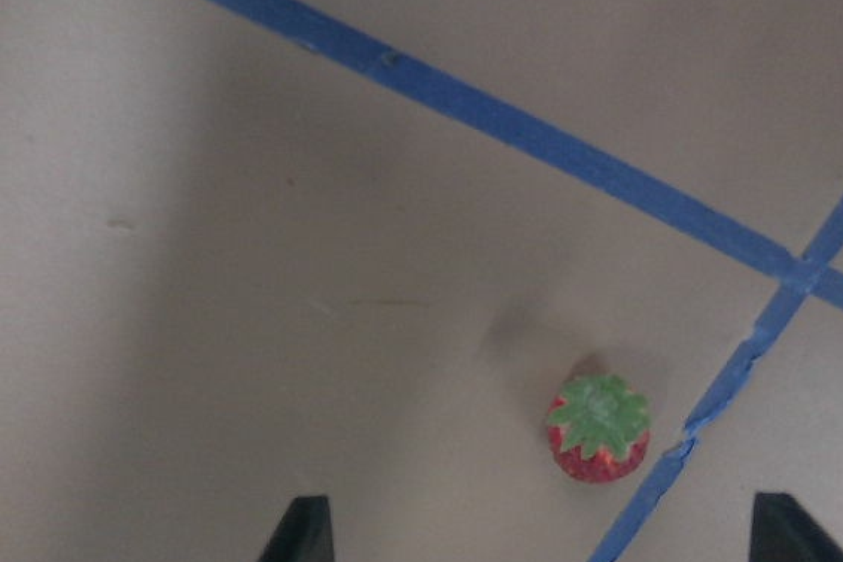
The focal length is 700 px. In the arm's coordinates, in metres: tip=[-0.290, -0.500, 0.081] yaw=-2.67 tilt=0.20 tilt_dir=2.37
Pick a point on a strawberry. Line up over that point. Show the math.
Strawberry: pixel (597, 419)
Going straight down, the gripper lands at: (514, 381)
Offset right in the picture ≈ 0.022 m
Offset up in the picture ≈ -0.001 m
Picture right, in the arm's axes = (cos(yaw), sin(yaw)) = (cos(-2.67), sin(-2.67)) = (-0.891, -0.454)
Picture up, in the arm's axes = (-sin(yaw), cos(yaw)) = (0.454, -0.891)
Move = offset right · picture right + offset up · picture up = 0.022 · (-0.891, -0.454) + (-0.001) · (0.454, -0.891) = (-0.020, -0.009) m
New position = tip + move = (-0.290, -0.500) + (-0.020, -0.009) = (-0.310, -0.509) m
Distance to move = √((-0.020)² + (-0.009)²) = 0.022 m
Lined up before the move (within 0.02 m)? 0.022 ≥ 0.02, so no
